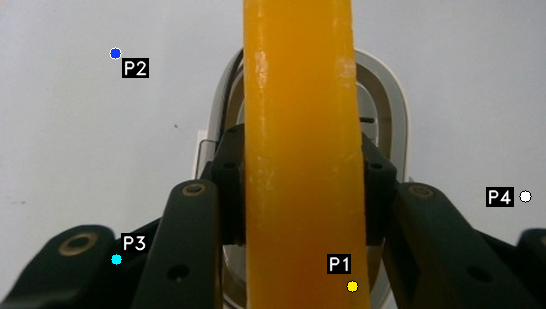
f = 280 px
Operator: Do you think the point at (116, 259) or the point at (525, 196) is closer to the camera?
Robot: the point at (116, 259)
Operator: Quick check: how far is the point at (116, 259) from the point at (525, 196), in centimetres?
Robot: about 21.3 cm
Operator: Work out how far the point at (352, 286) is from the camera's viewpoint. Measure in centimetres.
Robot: about 7.4 cm
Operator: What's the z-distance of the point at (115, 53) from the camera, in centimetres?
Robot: about 17.9 cm
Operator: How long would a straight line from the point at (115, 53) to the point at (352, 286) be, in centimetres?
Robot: about 19.1 cm
